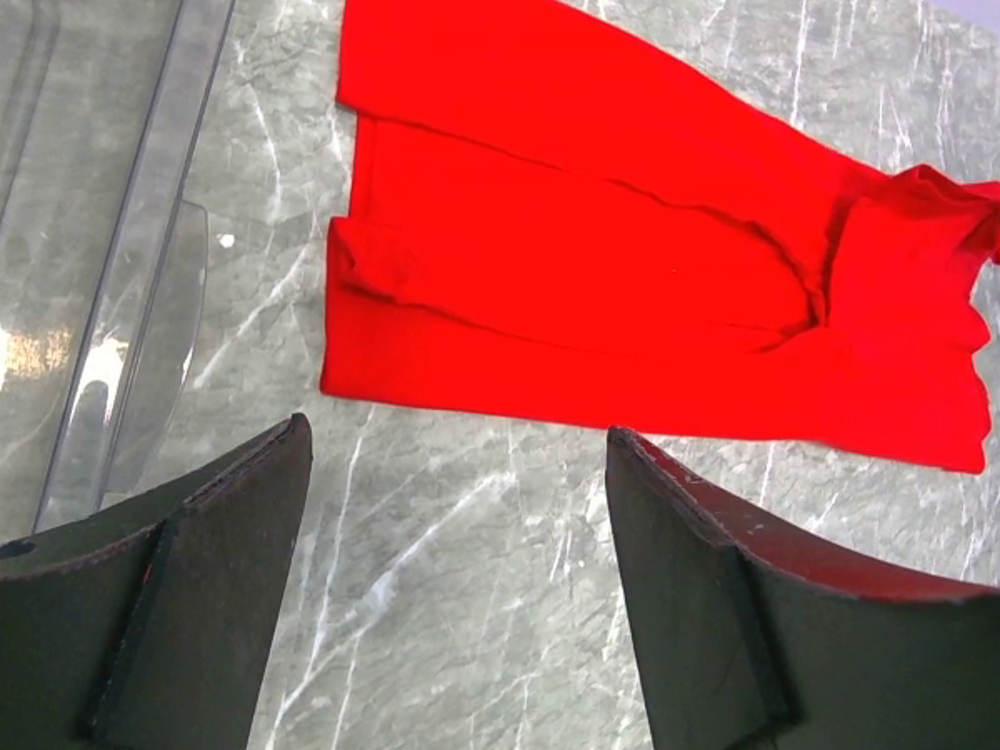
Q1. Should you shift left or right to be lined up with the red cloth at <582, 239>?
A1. Right

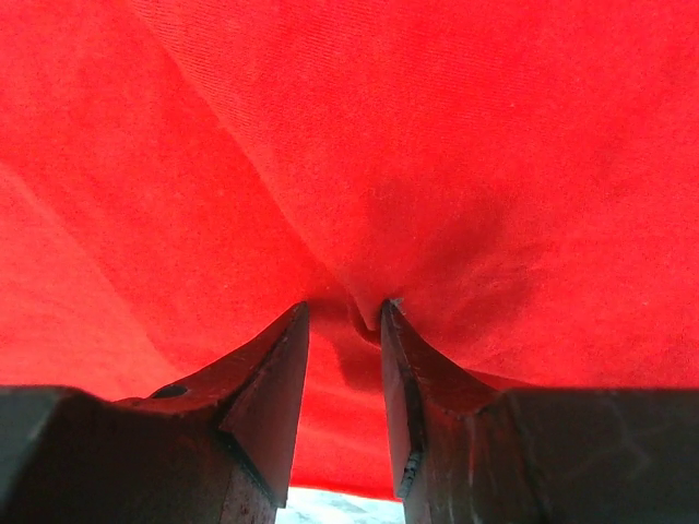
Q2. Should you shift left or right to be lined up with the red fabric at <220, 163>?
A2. Left

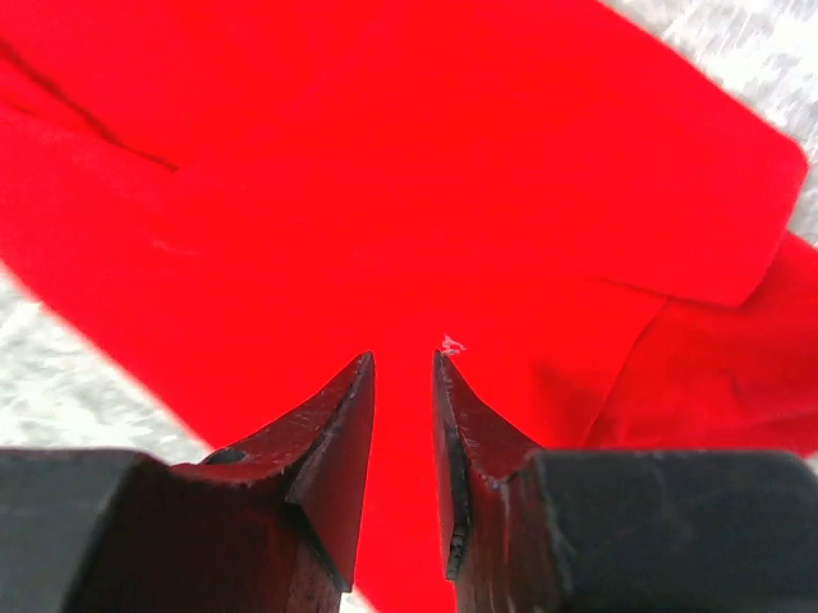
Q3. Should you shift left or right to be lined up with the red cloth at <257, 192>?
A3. Left

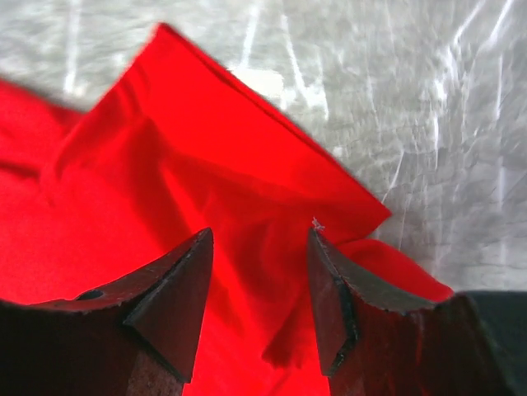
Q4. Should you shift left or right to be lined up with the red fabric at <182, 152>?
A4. Left

